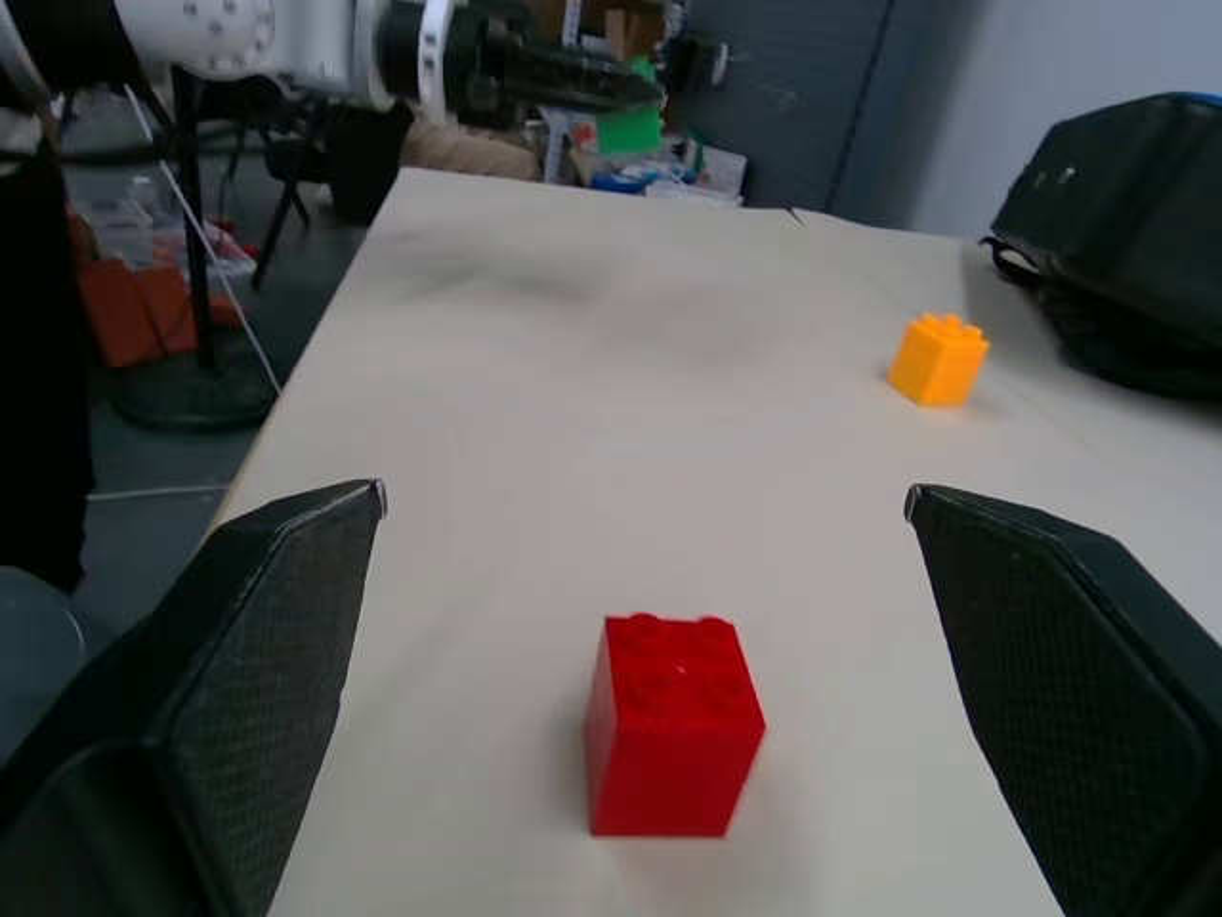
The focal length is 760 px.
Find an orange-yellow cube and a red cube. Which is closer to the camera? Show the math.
Orange-yellow cube: at (940, 358), depth ≈ 40.1 cm
Red cube: at (673, 715), depth ≈ 15.6 cm
Depths: 15.6 < 40.1
Closer: red cube
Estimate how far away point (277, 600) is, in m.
0.070
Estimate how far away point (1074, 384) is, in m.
0.483
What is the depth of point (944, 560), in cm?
9.3
